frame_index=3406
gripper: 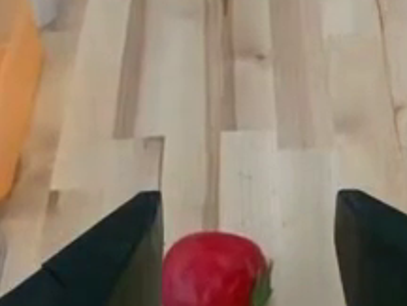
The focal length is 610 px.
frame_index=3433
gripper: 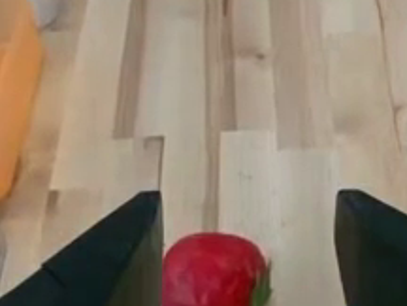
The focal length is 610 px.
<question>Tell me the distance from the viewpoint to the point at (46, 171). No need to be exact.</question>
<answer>48 cm</answer>
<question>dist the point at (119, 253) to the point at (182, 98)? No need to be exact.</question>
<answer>42 cm</answer>
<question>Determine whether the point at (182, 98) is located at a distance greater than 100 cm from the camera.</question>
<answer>nope</answer>
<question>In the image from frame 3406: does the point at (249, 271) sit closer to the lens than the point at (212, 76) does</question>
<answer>yep</answer>
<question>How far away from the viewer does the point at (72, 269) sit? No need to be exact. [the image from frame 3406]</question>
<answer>7 cm</answer>
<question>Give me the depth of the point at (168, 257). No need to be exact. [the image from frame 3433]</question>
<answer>37 cm</answer>
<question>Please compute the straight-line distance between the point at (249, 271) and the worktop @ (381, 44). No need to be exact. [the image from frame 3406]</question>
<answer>24 cm</answer>
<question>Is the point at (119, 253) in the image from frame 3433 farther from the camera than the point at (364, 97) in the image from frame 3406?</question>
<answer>nope</answer>
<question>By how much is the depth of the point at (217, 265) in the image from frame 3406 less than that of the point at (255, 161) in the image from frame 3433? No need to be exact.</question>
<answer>10 cm</answer>
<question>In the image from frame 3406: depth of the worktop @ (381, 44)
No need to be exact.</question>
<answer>50 cm</answer>
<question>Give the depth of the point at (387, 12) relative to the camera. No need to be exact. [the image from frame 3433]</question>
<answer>52 cm</answer>
